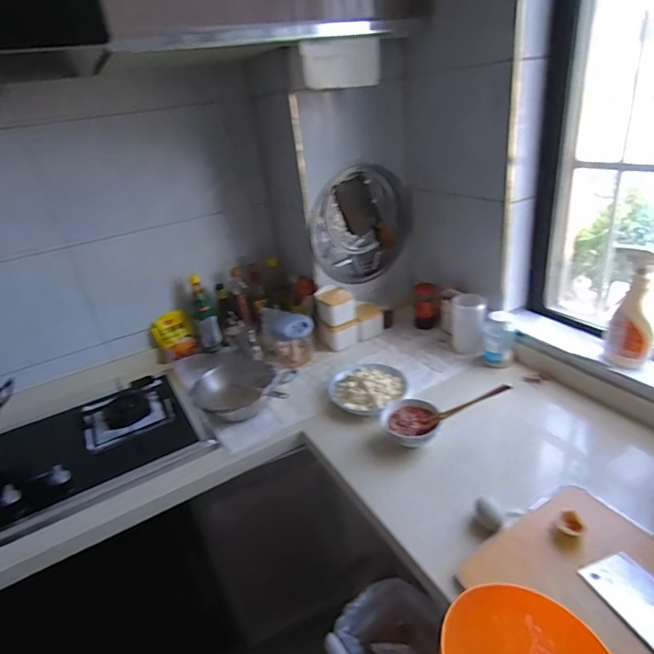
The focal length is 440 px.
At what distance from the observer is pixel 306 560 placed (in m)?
1.22

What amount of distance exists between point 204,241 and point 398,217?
2.073 feet

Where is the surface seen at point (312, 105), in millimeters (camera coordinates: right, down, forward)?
(-37, -579, 1150)

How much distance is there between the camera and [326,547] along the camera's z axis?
4.061 ft

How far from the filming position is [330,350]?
1.35 metres

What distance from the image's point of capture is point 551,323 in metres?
1.18

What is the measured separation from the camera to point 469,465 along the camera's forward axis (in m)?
0.96

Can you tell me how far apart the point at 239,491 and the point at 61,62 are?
1.15 metres

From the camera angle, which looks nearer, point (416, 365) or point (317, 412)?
point (317, 412)

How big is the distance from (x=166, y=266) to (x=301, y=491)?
0.82 m

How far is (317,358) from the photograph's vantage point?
134.5 centimetres

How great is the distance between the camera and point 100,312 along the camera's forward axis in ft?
4.47

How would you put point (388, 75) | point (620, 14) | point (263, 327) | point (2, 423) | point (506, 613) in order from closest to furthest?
point (506, 613)
point (620, 14)
point (2, 423)
point (388, 75)
point (263, 327)

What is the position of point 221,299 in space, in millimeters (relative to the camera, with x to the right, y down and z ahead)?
(-338, -88, 1412)

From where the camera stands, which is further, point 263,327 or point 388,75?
point 263,327

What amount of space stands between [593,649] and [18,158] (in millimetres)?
1445

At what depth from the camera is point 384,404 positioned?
1.04 metres

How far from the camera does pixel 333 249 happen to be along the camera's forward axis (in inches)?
52.11

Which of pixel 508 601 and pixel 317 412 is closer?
pixel 508 601

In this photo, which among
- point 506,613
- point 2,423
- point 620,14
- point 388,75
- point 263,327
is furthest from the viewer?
point 263,327

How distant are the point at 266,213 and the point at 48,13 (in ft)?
2.32

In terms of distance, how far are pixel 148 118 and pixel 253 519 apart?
1128mm

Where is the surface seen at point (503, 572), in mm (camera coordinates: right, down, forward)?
(267, 372, 667)
